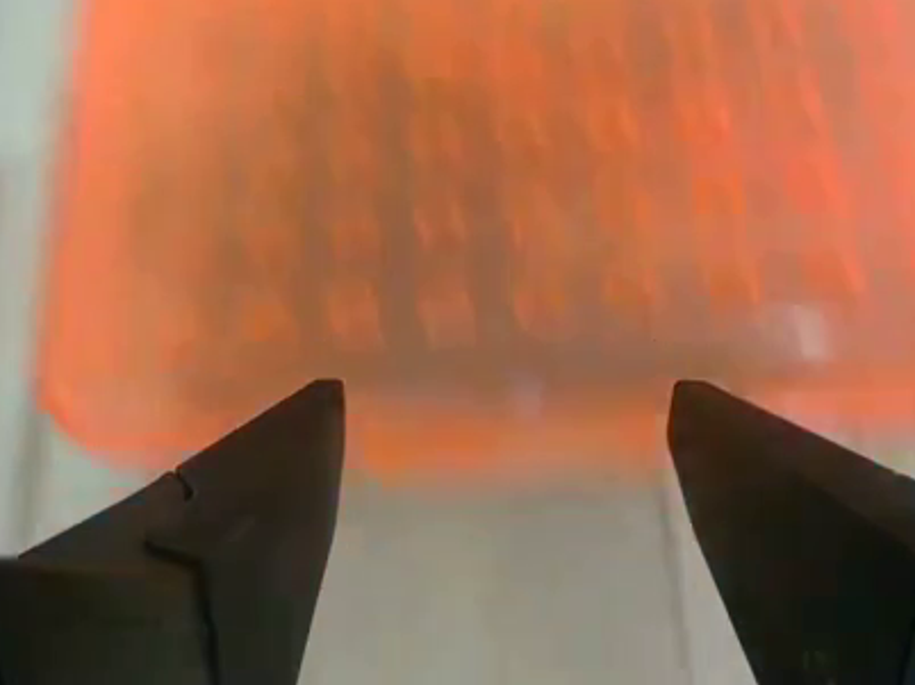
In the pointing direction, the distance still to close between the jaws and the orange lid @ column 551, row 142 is 4.2 inches.
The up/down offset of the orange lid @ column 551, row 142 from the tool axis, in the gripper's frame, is 0.8 inches up.
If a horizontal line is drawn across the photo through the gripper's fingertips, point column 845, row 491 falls below it.
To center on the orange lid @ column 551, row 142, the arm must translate right.
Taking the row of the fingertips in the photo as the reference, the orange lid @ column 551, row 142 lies above it.
